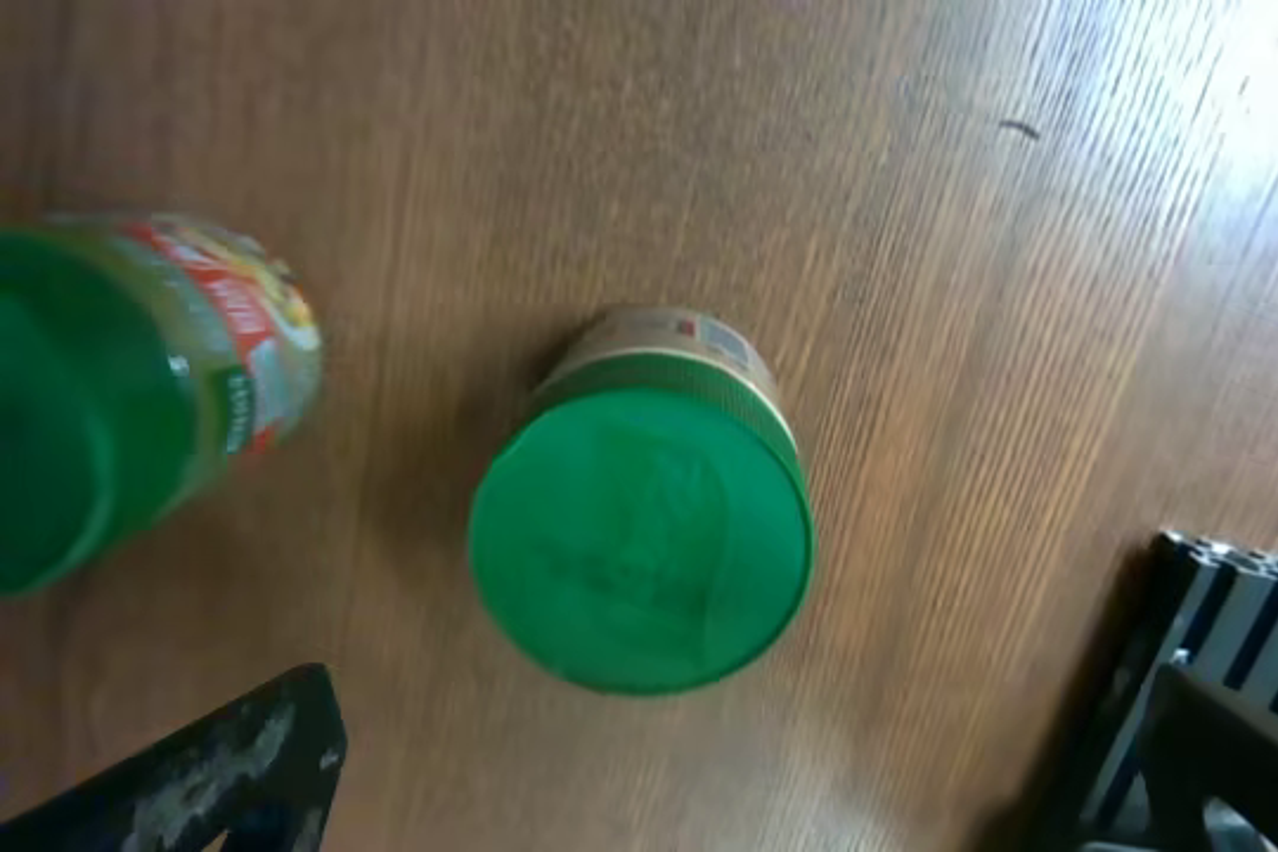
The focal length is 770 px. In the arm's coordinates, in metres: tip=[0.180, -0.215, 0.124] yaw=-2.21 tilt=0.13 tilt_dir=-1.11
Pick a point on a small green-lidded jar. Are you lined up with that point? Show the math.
Small green-lidded jar: at (640, 531)
Going straight down, the gripper lands at: (734, 521)
Gap right in the picture ≈ -0.018 m
Gap up in the picture ≈ -0.002 m
Picture right, in the arm's axes = (cos(yaw), sin(yaw)) = (cos(-2.21), sin(-2.21)) = (-0.597, -0.803)
Picture up, in the arm's axes = (-sin(yaw), cos(yaw)) = (0.803, -0.597)
Move = gap right · picture right + gap up · picture up = -0.018 · (-0.597, -0.803) + (-0.002) · (0.803, -0.597) = (0.009, 0.016) m
Target = tip + move = (0.180, -0.215) + (0.009, 0.016) = (0.189, -0.199) m
Distance to move = √(0.009² + 0.016²) = 0.018 m
Lined up (within 0.02 m)? 0.018 < 0.02, so yes
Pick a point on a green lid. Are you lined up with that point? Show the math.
Green lid: at (55, 448)
Going straight down, the gripper lands at: (734, 521)
Gap right in the picture ≈ -0.119 m
Gap up in the picture ≈ 0.018 m
Picture right, in the arm's axes = (cos(yaw), sin(yaw)) = (cos(-2.21), sin(-2.21)) = (-0.597, -0.803)
Picture up, in the arm's axes = (-sin(yaw), cos(yaw)) = (0.803, -0.597)
Move = gap right · picture right + gap up · picture up = -0.119 · (-0.597, -0.803) + 0.018 · (0.803, -0.597) = (0.085, 0.085) m
Target = tip + move = (0.180, -0.215) + (0.085, 0.085) = (0.265, -0.130) m
Distance to move = √(0.085² + 0.085²) = 0.120 m
Lined up (within 0.02 m)? 0.120 ≥ 0.02, so no
